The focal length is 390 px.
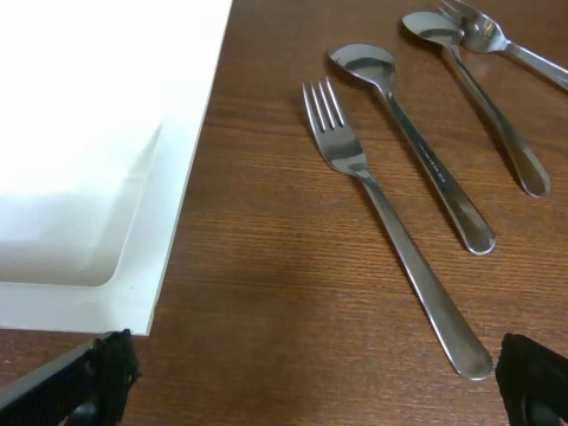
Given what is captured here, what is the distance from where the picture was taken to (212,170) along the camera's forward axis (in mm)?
238

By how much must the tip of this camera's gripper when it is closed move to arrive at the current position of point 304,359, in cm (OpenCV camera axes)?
(0.3, 3.5, 8.7)

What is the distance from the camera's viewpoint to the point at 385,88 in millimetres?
271

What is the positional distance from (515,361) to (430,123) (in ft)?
0.670

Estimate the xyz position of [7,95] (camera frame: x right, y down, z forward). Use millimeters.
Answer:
(-185, -79, 269)

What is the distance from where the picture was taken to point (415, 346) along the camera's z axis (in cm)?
18.3

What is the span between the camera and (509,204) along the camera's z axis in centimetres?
22.4

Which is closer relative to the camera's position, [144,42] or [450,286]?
[450,286]

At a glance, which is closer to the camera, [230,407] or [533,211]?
[230,407]

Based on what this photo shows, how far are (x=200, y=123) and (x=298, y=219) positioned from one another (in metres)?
0.074

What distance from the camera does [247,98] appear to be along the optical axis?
0.883ft

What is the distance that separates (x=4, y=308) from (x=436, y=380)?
0.177 m

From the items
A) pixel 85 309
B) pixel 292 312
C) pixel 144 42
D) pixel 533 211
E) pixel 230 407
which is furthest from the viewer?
pixel 144 42

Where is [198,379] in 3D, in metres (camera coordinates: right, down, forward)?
(-0.039, 0.076, 0.178)

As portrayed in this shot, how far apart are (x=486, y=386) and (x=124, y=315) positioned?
0.161 m

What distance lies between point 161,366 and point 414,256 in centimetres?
13.9

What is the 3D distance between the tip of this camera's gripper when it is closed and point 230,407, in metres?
0.098

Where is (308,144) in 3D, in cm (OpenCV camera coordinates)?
(1.6, -4.4, 24.8)

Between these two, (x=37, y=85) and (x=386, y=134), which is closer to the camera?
(x=386, y=134)

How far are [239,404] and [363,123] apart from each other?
0.604 feet

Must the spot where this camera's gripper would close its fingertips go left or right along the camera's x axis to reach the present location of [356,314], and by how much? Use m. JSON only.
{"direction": "right", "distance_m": 0.030}

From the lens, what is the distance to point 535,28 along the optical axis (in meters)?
0.312

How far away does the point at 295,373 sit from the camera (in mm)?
178

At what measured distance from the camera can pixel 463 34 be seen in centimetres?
30.4

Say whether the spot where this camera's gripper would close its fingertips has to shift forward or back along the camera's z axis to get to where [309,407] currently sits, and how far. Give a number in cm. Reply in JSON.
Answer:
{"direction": "forward", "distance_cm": 7.6}

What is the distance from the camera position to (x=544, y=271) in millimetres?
201

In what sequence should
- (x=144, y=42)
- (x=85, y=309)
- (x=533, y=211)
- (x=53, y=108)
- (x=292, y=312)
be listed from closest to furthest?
(x=85, y=309)
(x=292, y=312)
(x=533, y=211)
(x=53, y=108)
(x=144, y=42)
